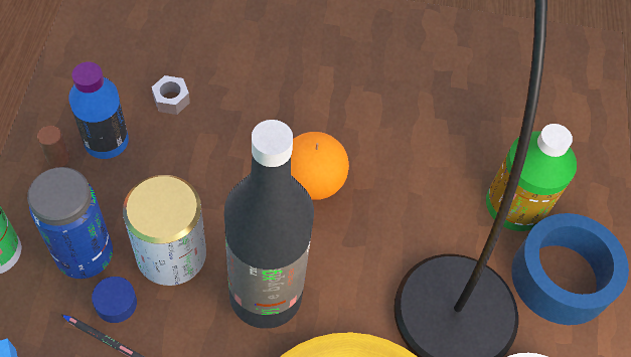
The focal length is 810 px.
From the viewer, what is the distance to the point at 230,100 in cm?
95.9

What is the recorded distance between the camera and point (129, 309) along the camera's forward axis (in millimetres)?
802

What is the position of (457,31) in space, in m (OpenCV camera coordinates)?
(0.181, -0.188, 1.035)

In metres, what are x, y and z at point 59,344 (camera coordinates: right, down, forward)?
(-0.255, 0.166, 0.797)

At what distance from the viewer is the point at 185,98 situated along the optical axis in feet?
3.070

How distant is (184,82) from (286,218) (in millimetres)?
355

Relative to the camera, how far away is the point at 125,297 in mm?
804

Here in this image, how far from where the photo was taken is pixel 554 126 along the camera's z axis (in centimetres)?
79.9

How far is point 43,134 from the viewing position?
33.85 inches

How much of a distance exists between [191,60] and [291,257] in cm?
39.0

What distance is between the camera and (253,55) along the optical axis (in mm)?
994

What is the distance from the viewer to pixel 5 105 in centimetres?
190.6

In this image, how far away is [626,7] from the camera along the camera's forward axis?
7.202 feet

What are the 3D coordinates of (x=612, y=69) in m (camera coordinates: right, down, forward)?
(0.371, -0.136, 1.020)

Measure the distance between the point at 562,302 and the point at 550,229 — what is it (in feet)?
0.261
